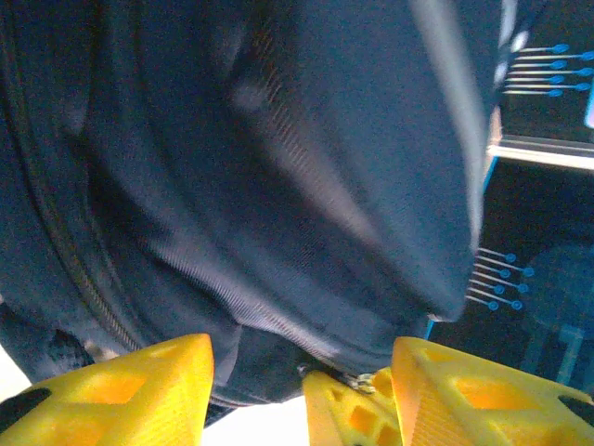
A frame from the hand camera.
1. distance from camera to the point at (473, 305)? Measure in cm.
In this image, the depth of the point at (473, 305) is roughly 77.2 cm.
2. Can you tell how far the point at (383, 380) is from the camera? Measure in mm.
Seen from the camera, the point at (383, 380) lies at a depth of 168 mm.
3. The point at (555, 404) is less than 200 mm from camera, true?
Yes
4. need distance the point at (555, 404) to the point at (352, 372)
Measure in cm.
The point at (555, 404) and the point at (352, 372) are 10.4 cm apart.
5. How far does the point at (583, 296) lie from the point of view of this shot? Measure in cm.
The point at (583, 296) lies at roughly 68.1 cm from the camera.
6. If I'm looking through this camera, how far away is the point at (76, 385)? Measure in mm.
In camera coordinates, the point at (76, 385) has a depth of 66 mm.
